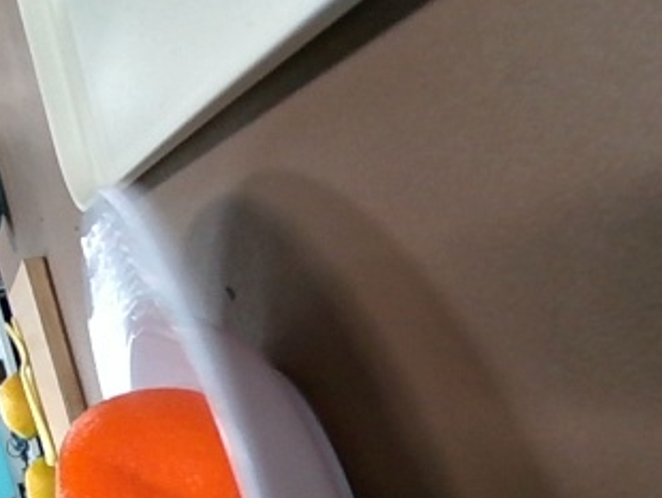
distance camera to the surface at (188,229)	28.5 cm
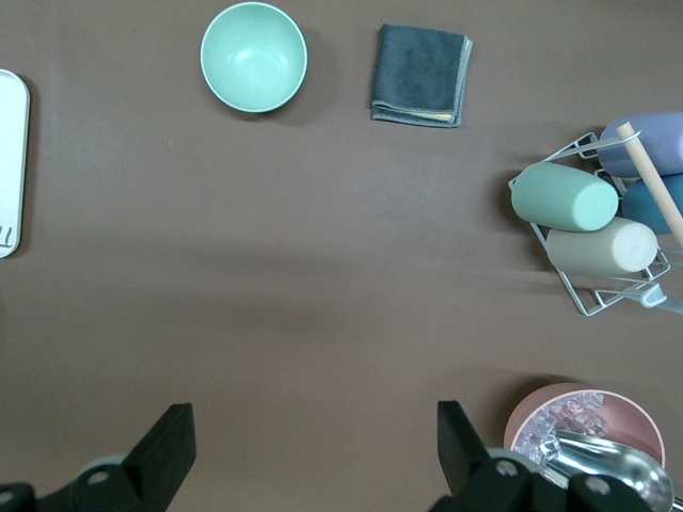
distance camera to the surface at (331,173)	58.5 cm
